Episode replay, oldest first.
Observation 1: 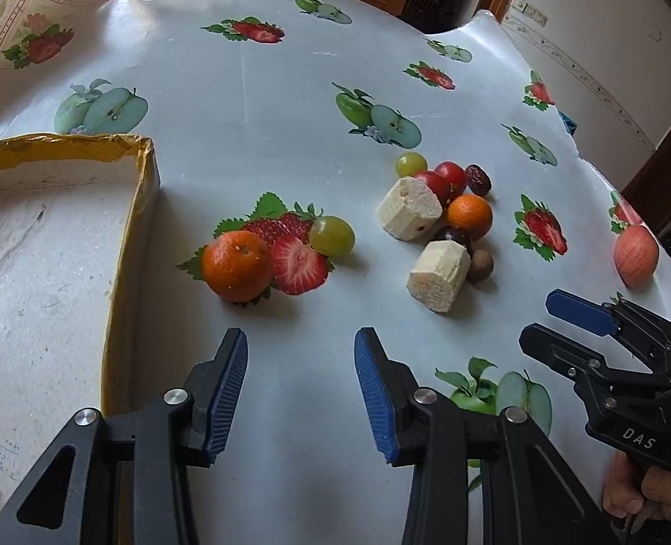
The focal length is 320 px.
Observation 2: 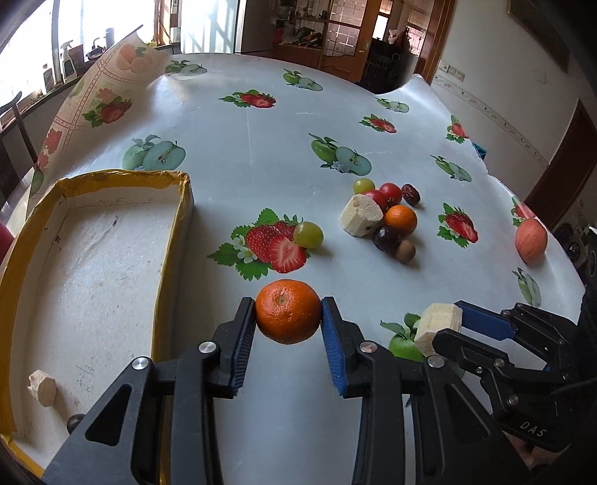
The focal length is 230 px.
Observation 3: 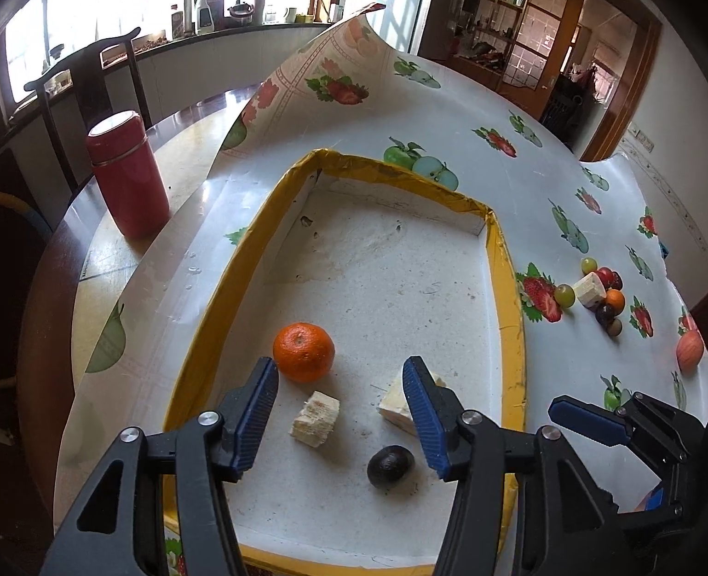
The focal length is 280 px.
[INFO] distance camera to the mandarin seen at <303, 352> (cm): 14.7
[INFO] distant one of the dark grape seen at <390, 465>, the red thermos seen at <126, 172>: red thermos
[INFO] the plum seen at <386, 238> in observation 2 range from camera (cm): 20.0
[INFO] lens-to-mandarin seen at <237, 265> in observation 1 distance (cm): 13.8
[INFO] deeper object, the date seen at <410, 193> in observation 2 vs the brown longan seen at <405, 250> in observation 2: date
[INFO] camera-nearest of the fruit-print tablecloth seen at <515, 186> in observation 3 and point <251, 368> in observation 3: point <251, 368> in observation 3
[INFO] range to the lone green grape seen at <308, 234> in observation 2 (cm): 19.7
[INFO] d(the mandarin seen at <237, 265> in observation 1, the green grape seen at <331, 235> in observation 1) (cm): 5.9
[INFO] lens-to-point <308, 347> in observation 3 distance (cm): 14.9
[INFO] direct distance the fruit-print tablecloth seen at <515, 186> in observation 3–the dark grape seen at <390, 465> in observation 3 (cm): 36.6
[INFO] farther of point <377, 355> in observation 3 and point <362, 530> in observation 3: point <377, 355> in observation 3
